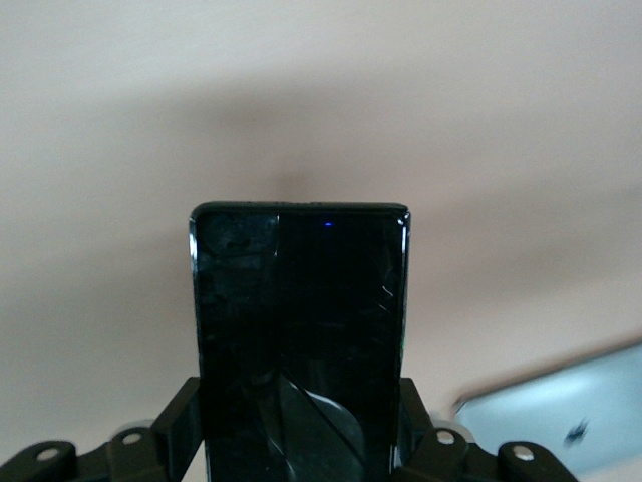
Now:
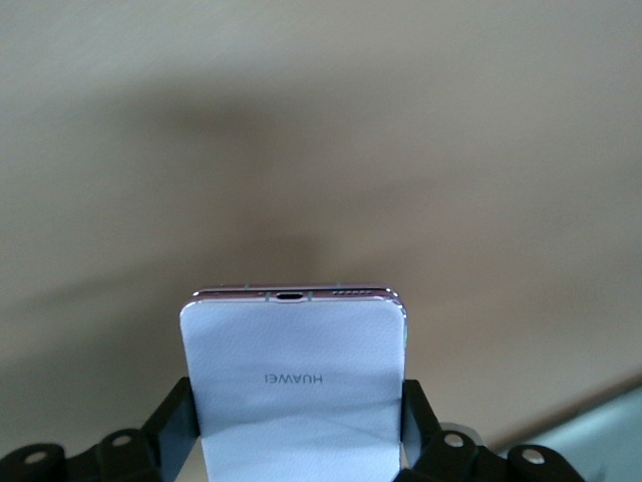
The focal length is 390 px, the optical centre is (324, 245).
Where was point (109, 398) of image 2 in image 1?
[181, 289]
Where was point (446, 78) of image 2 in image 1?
[469, 51]
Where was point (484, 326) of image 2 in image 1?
[486, 271]
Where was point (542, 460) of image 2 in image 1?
on the gripper
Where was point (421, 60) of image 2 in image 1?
[450, 34]
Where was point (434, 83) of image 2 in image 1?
[459, 54]
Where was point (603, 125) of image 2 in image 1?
[602, 101]
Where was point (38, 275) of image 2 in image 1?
[144, 180]
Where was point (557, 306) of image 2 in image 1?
[552, 262]
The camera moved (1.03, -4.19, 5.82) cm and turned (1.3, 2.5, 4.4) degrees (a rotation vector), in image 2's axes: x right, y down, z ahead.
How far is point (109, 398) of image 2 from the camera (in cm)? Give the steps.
Match in image 1: (181, 289)
Lens distortion: small
Without the rotation = (181, 289) rotated by (-1.3, -2.5, -4.4) degrees = (165, 311)
Parallax in y = 311 - 398 = -87 px
Pixels from centre = 311 - 245 = 66 px
Depth = (focal length × move down - pixels from centre × move ahead) / parallax = (390 × (-4.19) - 66 × 5.82) / (-87) = (-1634.1 - 384.12) / (-87) = -2018.22 / (-87) = 23.2 cm
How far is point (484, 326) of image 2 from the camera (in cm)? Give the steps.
Match in image 1: (486, 271)
Lens distortion: small
Without the rotation = (486, 271) rotated by (-1.3, -2.5, -4.4) degrees = (468, 268)
Parallax in y = 268 - 326 = -58 px
Pixels from centre = 268 - 245 = 23 px
Depth = (focal length × move down - pixels from centre × move ahead) / parallax = (390 × (-4.19) - 23 × 5.82) / (-58) = (-1634.1 - 133.86) / (-58) = -1767.96 / (-58) = 30.5 cm
